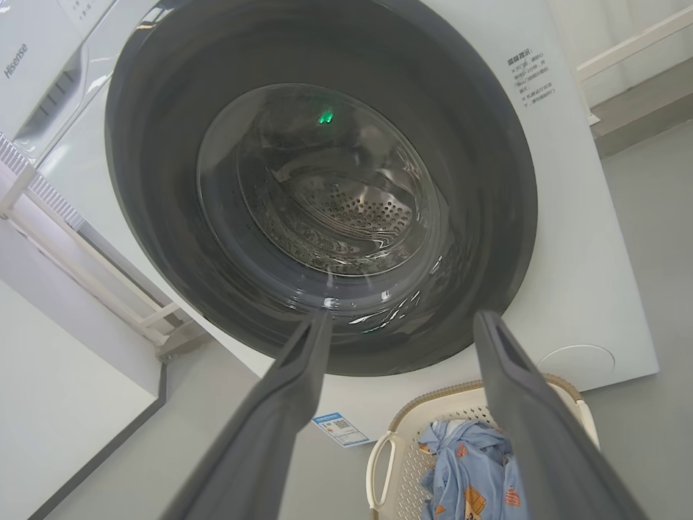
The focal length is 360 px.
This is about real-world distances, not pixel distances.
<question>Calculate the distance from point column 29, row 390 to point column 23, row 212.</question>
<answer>Looks like 68.5 centimeters.</answer>
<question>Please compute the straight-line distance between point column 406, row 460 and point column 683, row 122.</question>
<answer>roughly 117.5 centimeters</answer>
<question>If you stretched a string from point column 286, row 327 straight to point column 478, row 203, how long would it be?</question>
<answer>It's about 31.3 centimeters.</answer>
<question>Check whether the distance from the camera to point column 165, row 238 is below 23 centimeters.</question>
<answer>no</answer>
